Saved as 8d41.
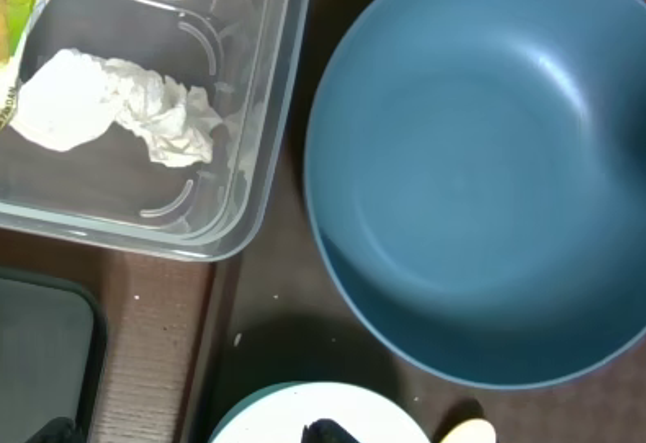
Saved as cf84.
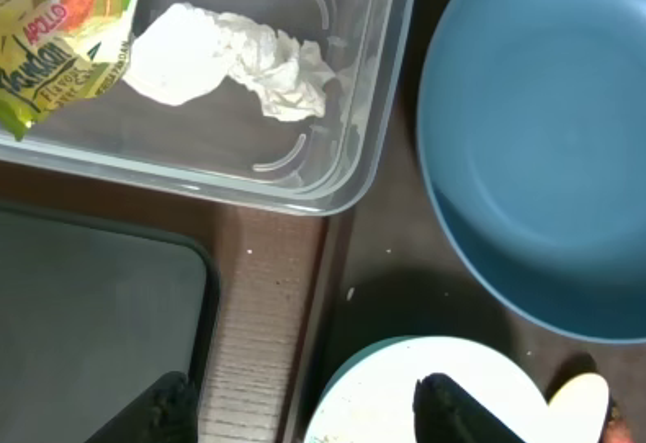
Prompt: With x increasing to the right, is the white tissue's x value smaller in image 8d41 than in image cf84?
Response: yes

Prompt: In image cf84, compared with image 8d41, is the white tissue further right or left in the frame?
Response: right

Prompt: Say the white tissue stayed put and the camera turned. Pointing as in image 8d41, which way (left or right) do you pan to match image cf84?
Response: left

